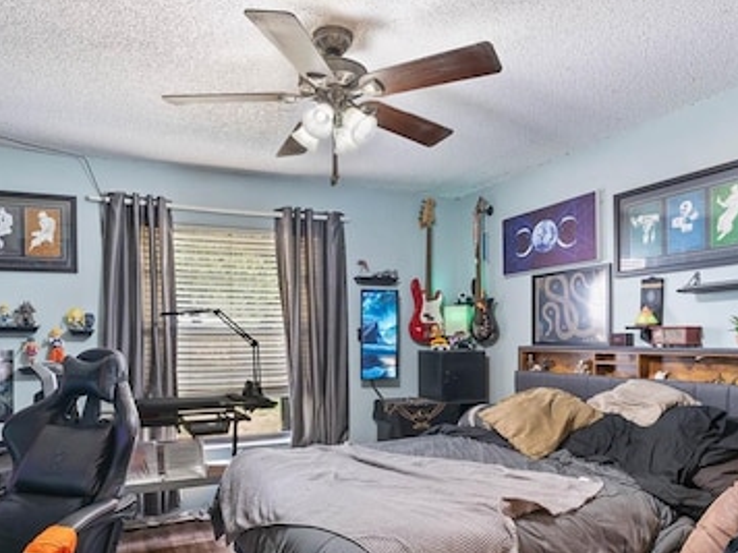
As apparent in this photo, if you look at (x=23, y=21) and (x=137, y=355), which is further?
(x=137, y=355)

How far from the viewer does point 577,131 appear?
3.68 m

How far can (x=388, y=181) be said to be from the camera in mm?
4702

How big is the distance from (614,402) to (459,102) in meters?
1.90

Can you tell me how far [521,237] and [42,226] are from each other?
137 inches

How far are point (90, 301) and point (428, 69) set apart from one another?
116 inches

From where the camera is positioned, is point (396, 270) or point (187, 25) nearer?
point (187, 25)

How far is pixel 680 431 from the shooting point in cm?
271

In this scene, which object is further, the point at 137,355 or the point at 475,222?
the point at 475,222

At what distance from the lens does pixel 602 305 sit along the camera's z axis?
375cm

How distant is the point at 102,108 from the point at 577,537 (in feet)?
10.3

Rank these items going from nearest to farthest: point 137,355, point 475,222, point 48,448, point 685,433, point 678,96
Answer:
1. point 48,448
2. point 685,433
3. point 678,96
4. point 137,355
5. point 475,222

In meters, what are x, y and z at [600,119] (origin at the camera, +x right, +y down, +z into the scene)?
(1.35, -0.91, 3.48)

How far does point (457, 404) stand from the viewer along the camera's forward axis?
4.48 metres

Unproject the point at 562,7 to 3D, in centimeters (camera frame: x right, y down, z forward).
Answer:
(74, -102, 232)

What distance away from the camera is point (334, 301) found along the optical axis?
454cm

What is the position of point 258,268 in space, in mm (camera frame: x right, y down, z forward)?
(-888, -50, 4453)

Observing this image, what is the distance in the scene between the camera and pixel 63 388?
2.20 metres

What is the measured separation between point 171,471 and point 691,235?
3.40m

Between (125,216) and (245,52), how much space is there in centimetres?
191

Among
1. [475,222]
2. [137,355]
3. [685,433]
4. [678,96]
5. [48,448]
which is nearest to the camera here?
[48,448]

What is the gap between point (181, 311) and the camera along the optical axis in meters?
4.06

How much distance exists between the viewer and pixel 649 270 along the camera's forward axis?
11.3 ft
